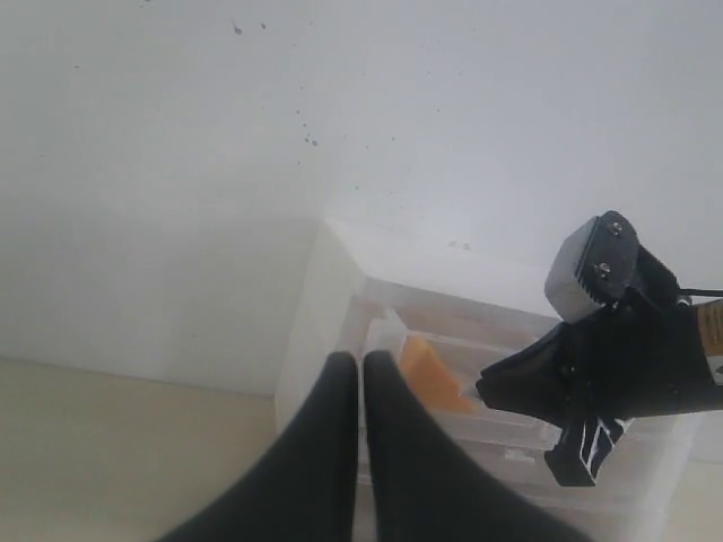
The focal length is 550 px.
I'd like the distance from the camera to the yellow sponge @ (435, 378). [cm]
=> 45.2 centimeters
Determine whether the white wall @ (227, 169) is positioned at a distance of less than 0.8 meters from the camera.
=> yep
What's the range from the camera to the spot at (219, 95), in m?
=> 0.583 meters
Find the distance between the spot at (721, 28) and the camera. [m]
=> 0.650 meters
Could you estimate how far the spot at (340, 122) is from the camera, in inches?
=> 24.0 inches
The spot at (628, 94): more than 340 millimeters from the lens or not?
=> yep
